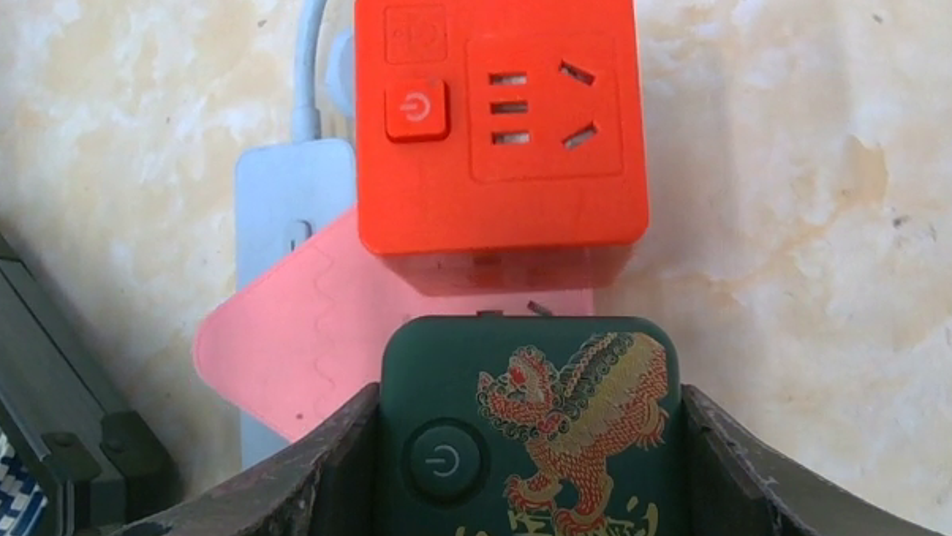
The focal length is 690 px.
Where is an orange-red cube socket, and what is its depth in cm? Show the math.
Position in the image: (500, 94)
Edges: (356, 140), (642, 129)
Size in the image = √((642 - 356)² + (140 - 129)²) = 286 px
Real size ≈ 6.1 cm
Depth = focal length · real size / size in the image = 690 · 6.1 / 286 = 14.7 cm
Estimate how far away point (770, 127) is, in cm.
20.8
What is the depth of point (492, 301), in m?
0.189
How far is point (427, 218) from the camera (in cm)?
14.4
